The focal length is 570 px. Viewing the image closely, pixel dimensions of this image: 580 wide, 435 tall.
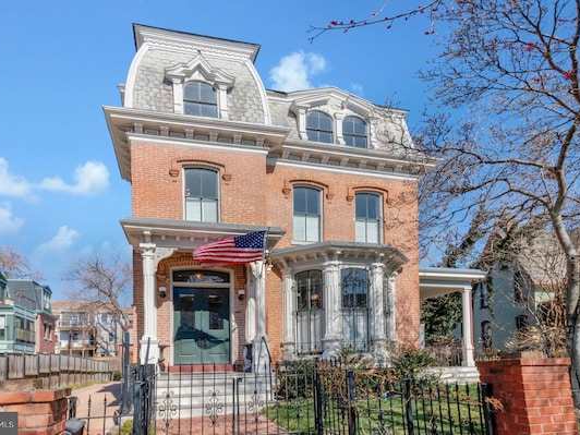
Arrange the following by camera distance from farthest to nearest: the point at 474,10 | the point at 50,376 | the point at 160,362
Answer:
1. the point at 50,376
2. the point at 160,362
3. the point at 474,10

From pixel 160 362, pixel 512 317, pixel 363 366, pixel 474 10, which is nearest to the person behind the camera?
pixel 474 10

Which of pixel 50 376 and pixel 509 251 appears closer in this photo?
pixel 509 251

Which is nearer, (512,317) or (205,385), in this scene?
(205,385)

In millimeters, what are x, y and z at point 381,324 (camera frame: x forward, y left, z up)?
(16362, -2597, -3049)

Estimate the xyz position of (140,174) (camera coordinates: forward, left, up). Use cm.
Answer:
(1532, 399, 113)

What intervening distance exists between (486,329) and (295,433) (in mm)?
25841

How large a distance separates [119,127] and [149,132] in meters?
0.83

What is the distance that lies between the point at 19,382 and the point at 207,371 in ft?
30.9

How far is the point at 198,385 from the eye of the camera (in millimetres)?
13118

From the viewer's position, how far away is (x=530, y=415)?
512 cm

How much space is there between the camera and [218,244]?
44.1ft

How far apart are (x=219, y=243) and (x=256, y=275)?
5.63 ft

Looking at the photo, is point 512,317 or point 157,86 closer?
point 157,86

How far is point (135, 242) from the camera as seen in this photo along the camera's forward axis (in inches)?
569

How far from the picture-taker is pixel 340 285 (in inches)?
638

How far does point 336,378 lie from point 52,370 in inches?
848

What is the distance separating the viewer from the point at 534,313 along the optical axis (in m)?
12.9

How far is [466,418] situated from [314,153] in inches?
398

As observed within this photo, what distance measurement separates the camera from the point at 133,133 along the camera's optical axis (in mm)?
15439

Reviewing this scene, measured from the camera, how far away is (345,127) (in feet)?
62.2

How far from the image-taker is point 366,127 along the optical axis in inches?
754

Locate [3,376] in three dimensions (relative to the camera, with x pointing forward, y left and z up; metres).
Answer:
(20.26, 10.04, -5.58)
